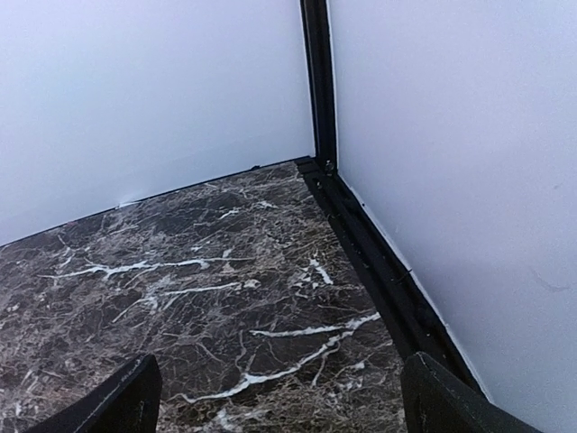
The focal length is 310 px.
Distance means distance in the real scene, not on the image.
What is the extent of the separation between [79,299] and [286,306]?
0.255 m

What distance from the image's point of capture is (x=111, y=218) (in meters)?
0.436

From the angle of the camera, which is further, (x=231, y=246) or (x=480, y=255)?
(x=231, y=246)

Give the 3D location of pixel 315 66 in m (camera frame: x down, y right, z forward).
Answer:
(-0.222, 0.053, 0.417)

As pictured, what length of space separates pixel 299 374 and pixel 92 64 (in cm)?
45.9

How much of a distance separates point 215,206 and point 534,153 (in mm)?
373

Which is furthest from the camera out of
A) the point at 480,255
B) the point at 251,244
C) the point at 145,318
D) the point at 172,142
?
the point at 172,142

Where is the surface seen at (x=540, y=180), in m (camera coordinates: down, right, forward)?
(-0.022, 0.155, 0.138)

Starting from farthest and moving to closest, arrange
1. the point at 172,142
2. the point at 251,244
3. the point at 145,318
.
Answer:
the point at 172,142 → the point at 251,244 → the point at 145,318

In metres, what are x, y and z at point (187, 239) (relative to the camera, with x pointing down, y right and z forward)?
(0.028, -0.115, 0.376)

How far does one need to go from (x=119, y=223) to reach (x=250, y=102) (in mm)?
270

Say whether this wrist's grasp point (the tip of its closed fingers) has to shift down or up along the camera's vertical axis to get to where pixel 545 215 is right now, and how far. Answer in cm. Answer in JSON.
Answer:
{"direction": "up", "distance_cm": 5.3}

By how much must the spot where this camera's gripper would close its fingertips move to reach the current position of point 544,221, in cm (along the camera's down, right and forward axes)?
(-4.9, 16.1, 4.6)

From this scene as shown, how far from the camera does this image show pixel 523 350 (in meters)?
0.165

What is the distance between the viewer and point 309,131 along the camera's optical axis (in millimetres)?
503

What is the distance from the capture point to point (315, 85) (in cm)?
43.5

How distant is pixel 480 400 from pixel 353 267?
26.1 centimetres

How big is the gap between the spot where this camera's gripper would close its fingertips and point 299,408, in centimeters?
14.9

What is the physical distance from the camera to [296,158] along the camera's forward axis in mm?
528

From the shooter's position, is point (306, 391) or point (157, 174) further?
point (157, 174)

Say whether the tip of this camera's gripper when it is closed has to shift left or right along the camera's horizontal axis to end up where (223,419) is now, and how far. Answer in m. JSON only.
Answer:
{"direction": "left", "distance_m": 0.045}

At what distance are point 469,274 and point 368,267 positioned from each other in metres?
0.123

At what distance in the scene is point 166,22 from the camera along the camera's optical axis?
342 millimetres

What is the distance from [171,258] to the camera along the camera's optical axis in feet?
1.161

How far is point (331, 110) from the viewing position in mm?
460

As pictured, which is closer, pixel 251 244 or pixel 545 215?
pixel 545 215

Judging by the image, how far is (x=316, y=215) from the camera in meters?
0.378
